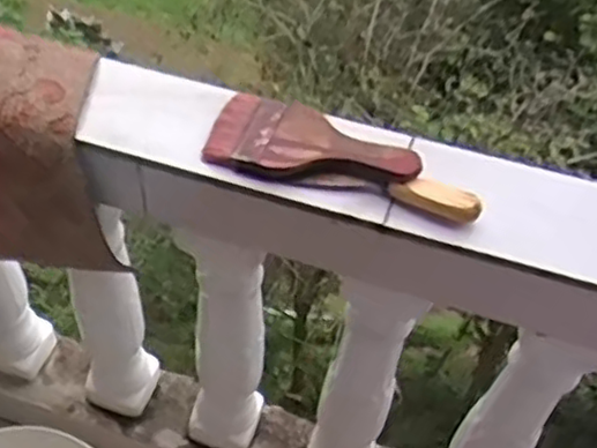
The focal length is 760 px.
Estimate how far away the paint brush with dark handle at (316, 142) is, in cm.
70.5
